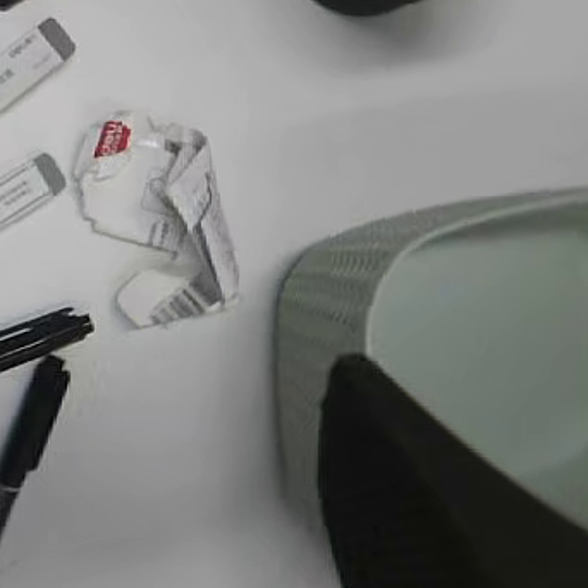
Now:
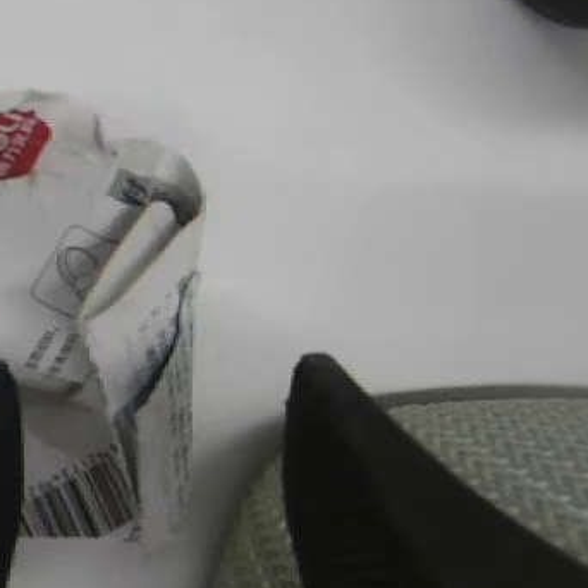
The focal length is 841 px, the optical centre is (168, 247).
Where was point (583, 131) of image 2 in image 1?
[399, 61]
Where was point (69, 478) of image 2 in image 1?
[183, 289]
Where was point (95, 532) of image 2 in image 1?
[202, 310]
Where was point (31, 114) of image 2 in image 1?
[119, 122]
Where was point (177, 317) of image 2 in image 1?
[209, 189]
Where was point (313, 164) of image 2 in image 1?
[259, 114]
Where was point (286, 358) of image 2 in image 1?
[278, 217]
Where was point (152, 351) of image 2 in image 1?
[201, 202]
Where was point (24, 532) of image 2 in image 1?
[170, 314]
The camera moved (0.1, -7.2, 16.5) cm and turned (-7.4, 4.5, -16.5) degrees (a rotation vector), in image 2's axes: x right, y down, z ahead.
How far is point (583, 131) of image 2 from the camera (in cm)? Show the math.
Same point in image 1: (399, 61)
Lens distortion: small
With the camera's turn undone = (399, 61) rotated by (7.4, -4.5, 16.5) degrees = (395, 16)
Parallax in x = 395 - 583 = -188 px
Pixels from centre = 395 - 168 = 227 px
Depth = (focal length * move right - pixels from centre * move ahead) / parallax = (841 * 0.1 - 227 * 16.5) / (-188) = (84.1 - 3745.5) / (-188) = -3661.4 / (-188) = 19.5 cm
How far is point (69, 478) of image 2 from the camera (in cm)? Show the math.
Same point in image 1: (183, 289)
Lens distortion: small
With the camera's turn undone = (183, 289) rotated by (7.4, -4.5, 16.5) degrees = (121, 175)
Parallax in y = 175 - 478 = -303 px
Pixels from centre = 175 - 247 = -72 px
Depth = (focal length * move down - pixels from centre * move ahead) / parallax = (841 * (-7.2) - (-72) * 16.5) / (-303) = (-6055.2 - (-1188)) / (-303) = -4867.2 / (-303) = 16.1 cm
